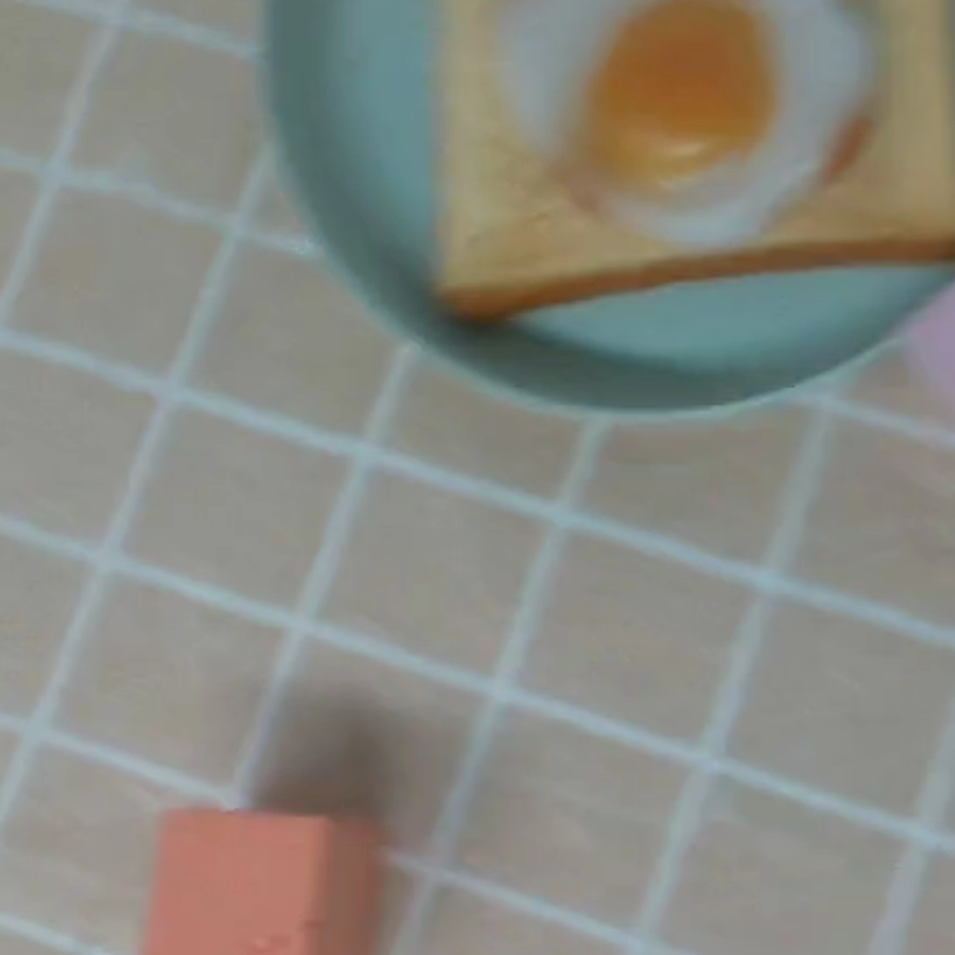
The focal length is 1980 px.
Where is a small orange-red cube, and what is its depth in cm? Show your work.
Pixel: (272, 875)
Edge pixels: (151, 900), (380, 917)
Size in pixels = √((380 - 151)² + (917 - 900)²) = 230 px
Actual size ≈ 4.6 cm
Depth = focal length × actual size / size in pixels = 1980 × 4.6 / 230 = 39.6 cm
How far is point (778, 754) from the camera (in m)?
0.412
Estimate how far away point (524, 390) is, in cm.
41.5
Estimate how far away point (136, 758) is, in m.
0.437
